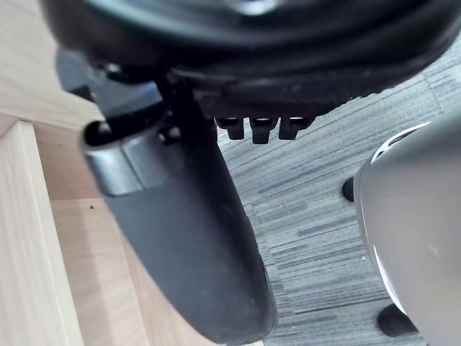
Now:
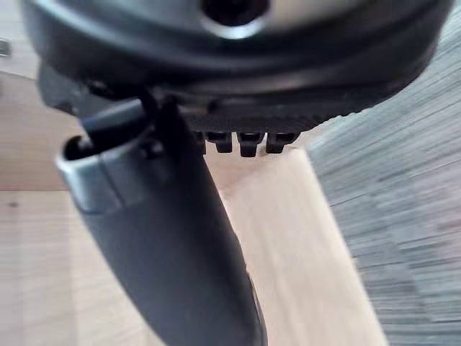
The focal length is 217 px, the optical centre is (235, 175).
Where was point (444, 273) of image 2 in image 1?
[302, 271]
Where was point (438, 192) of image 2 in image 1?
[299, 204]
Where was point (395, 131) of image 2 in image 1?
[272, 150]
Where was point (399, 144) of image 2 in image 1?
[275, 161]
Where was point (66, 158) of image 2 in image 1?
on the gripper
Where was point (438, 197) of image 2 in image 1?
[299, 208]
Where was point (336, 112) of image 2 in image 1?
on the gripper
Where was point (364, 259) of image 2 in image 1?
hidden
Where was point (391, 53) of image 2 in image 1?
on the gripper
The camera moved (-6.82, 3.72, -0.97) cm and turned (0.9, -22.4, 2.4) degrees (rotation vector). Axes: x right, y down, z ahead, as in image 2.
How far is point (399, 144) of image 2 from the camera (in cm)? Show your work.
In image 1: (275, 161)
Lens distortion: small
Without the rotation = (275, 161) rotated by (-0.9, 22.4, -2.4) degrees = (374, 158)
Shift in x = 374 − 399 = -25 px
Pixels from centre = 374 − 235 = 139 px
Depth = (focal length × move right − pixels from centre × move ahead) ÷ shift = (217 × (-6.82) − 139 × (-0.97)) ÷ (-25) = (-1479.94 − (-134.83)) ÷ (-25) = -1345.11 ÷ (-25) = 53.8 cm
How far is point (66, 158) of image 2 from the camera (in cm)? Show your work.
In image 1: it moves with the camera, so can't triangulate
Depth by eye ≈ 4.9 cm
